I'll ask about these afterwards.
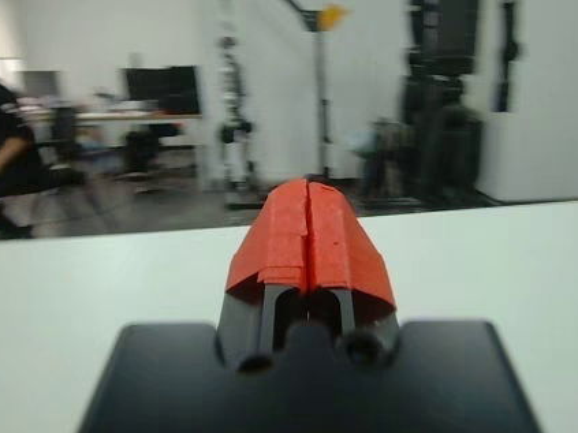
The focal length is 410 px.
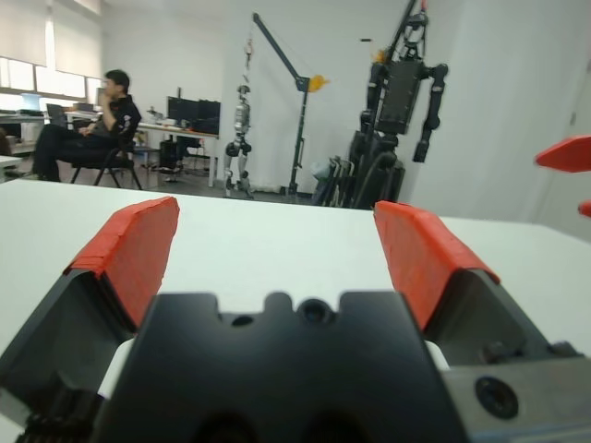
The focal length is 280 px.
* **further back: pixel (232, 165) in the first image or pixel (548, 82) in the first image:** pixel (232, 165) in the first image
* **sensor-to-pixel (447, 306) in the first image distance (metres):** 0.39
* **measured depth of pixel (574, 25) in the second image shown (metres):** 1.97
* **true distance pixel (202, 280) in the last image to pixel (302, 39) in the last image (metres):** 3.13
